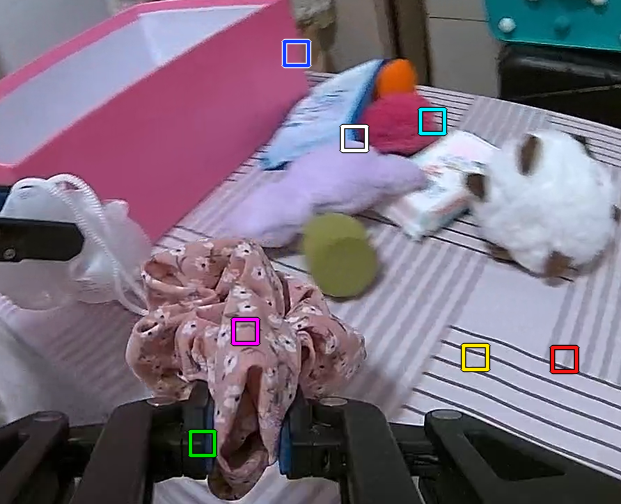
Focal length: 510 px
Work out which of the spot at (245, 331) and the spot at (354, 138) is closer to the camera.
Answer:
The spot at (245, 331).
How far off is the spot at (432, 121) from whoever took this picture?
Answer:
36.0 centimeters.
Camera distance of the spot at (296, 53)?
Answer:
42.9 centimeters.
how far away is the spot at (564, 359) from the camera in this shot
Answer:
22.9 centimeters.
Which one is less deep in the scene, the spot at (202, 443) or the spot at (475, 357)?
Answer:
The spot at (202, 443).
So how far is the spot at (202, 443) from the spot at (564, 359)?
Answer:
20.1 centimeters.
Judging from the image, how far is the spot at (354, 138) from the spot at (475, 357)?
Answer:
17.5 centimeters.
